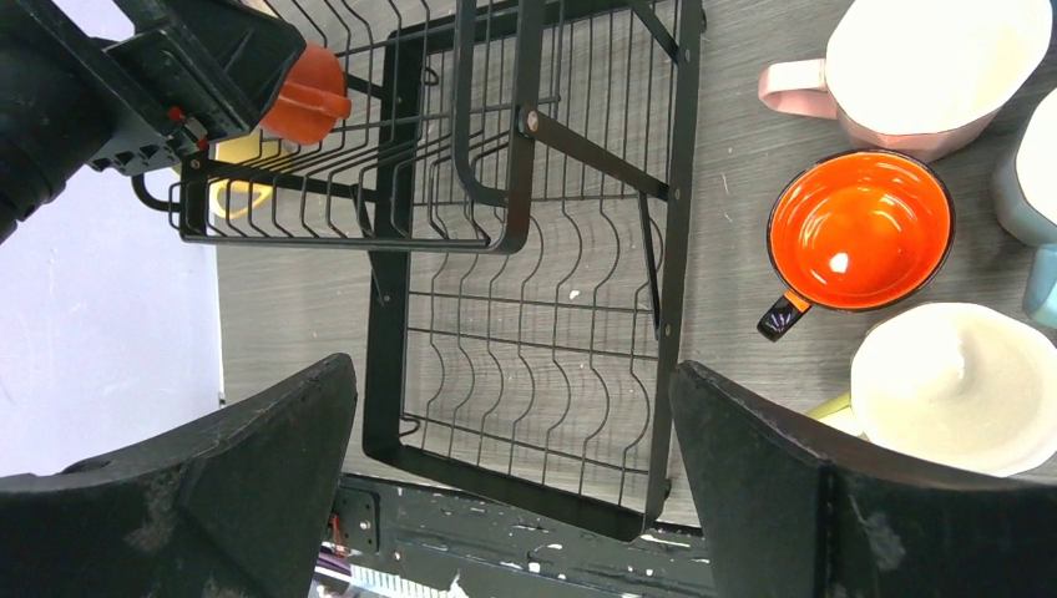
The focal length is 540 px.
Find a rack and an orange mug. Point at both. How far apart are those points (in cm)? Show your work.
Rack: at (490, 336), depth ≈ 50.3 cm
Orange mug: at (860, 227), depth ≈ 35.4 cm
Offset in the image plane ≈ 26.6 cm
Depth offset = 50.3 - 35.4 = 14.9 cm
Total distance = √(offset in the image plane² + depth offset²) = √(26.6² + 14.9²) = 30.5 cm
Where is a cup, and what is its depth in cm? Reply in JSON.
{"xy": [930, 61], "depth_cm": 25.0}
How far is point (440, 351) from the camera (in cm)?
53.6
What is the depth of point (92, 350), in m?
0.73
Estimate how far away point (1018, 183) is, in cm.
23.6
